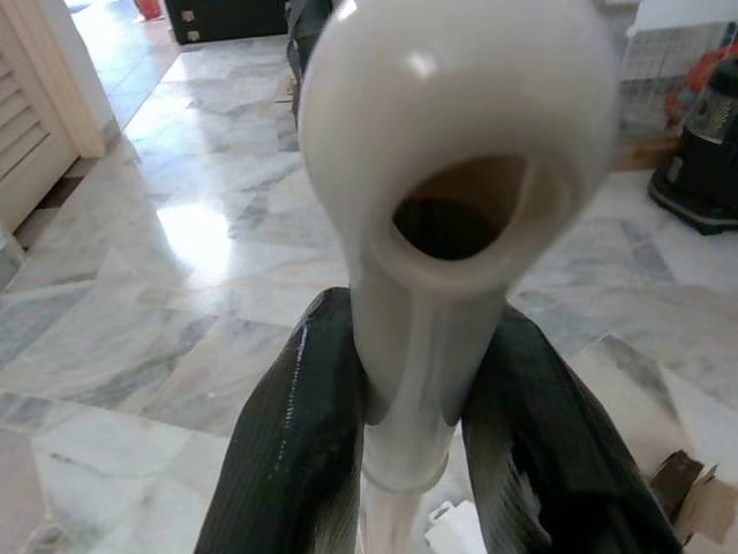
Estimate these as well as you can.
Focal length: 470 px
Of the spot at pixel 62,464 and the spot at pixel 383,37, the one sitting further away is the spot at pixel 62,464.
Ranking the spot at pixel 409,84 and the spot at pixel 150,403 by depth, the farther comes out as the spot at pixel 150,403.
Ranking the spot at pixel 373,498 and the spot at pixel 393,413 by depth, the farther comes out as the spot at pixel 373,498.
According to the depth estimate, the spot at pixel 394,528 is 0.136 m from the camera.
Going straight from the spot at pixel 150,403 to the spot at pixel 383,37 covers 1.141 m.
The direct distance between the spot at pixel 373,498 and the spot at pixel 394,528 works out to 0.024 m.
